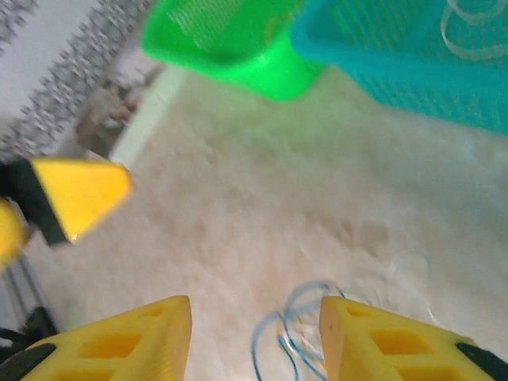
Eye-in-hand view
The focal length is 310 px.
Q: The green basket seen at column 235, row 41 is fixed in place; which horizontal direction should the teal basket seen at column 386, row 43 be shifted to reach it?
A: left
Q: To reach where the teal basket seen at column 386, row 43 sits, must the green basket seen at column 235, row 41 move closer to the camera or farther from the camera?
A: closer
